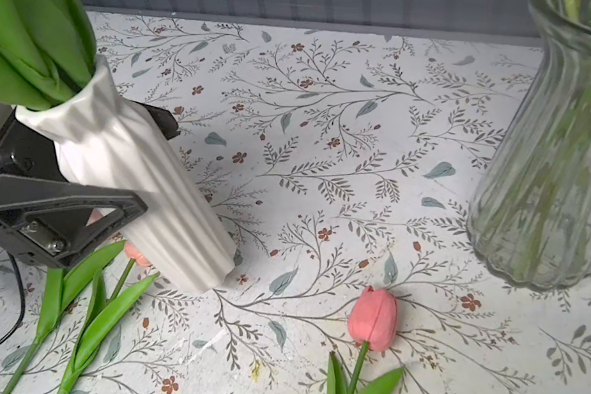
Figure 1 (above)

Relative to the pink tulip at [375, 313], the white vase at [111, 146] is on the left in the image.
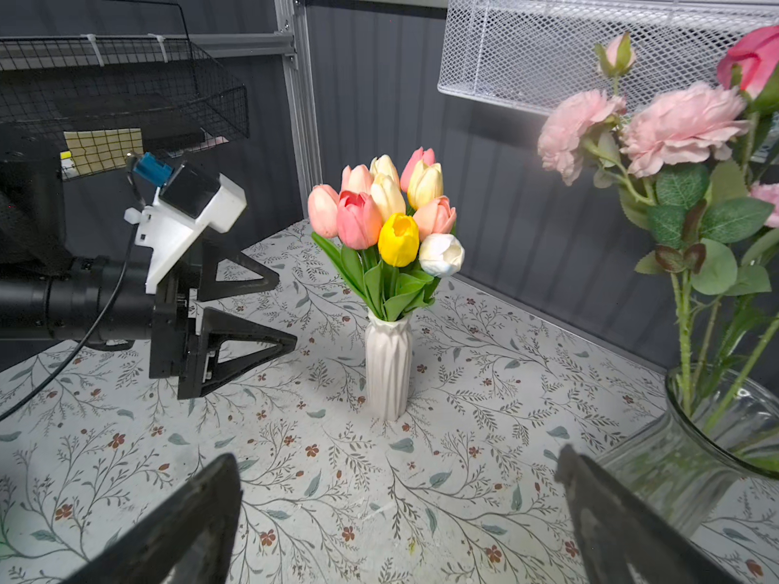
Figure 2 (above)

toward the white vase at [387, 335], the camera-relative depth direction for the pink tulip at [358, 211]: farther
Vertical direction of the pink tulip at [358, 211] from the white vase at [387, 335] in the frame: up
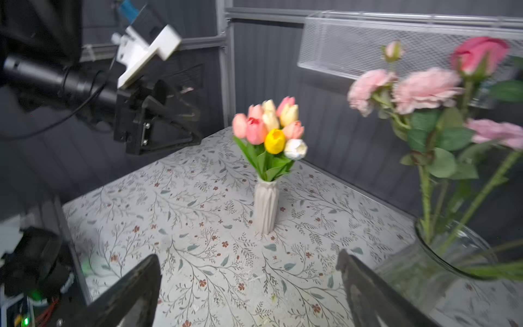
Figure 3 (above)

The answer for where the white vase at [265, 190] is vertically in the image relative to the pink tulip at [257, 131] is down.
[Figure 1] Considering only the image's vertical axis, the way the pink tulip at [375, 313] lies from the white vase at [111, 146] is down.
